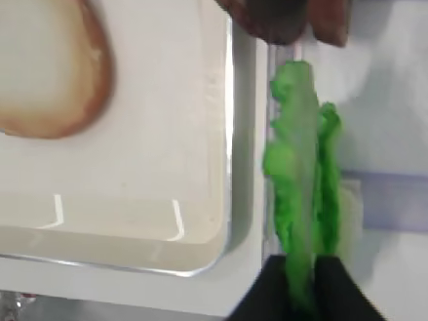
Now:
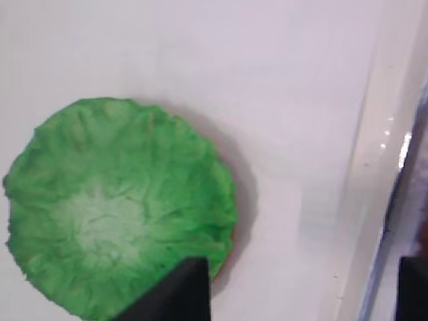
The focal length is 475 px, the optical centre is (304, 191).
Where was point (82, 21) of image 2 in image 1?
out of view
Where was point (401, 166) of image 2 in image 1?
out of view
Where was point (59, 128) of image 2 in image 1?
out of view
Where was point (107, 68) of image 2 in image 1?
out of view
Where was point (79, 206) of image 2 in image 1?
out of view
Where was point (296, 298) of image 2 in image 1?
[182, 113]
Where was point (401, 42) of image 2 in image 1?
out of view
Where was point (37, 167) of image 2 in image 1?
out of view
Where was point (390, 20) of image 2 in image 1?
out of view
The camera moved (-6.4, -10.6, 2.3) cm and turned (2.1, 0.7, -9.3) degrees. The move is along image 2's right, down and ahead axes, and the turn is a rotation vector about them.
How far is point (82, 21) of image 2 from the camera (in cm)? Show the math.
In image 1: out of view, so can't triangulate
Estimated depth ≈ 25.2 cm
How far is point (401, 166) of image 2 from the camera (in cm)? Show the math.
In image 1: out of view, so can't triangulate
Estimated depth ≈ 24.2 cm
